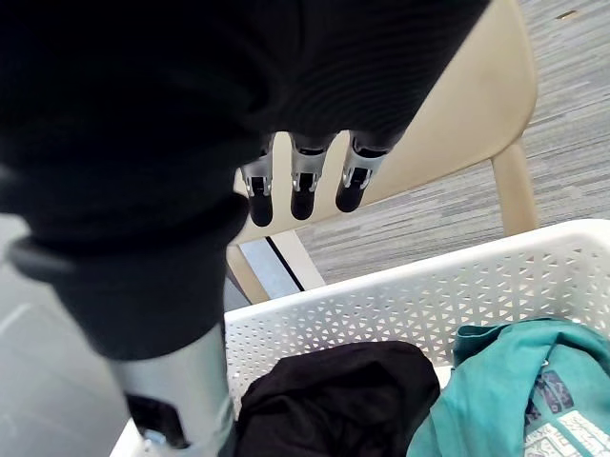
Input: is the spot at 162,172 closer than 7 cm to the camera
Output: Yep
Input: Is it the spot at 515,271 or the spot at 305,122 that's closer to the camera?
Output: The spot at 305,122
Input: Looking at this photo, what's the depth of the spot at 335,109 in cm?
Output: Around 7.1 cm
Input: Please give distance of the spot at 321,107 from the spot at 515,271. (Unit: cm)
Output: Around 21.8 cm
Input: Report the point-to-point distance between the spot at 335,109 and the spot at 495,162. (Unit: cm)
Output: Around 27.7 cm
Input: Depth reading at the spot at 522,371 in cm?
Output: Around 19.8 cm
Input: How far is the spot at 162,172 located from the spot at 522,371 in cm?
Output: Around 25.5 cm
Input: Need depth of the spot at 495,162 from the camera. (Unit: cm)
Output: Around 27.6 cm
